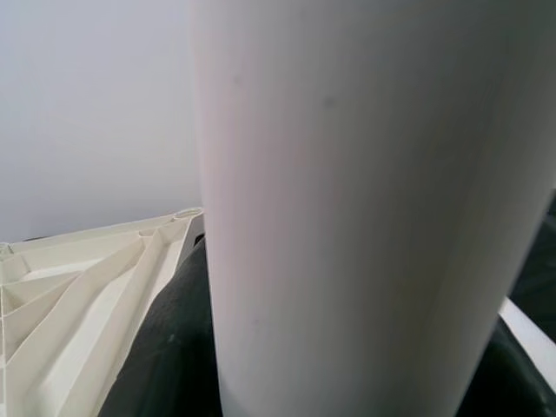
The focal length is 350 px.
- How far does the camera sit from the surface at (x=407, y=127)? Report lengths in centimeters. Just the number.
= 4.3
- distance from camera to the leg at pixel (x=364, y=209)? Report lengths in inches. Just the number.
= 1.9
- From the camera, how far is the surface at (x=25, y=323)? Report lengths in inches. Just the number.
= 12.6
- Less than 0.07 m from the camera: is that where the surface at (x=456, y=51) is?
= yes
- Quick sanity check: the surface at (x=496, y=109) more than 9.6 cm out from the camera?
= no
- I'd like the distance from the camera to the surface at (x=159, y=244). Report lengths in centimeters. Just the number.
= 46.4
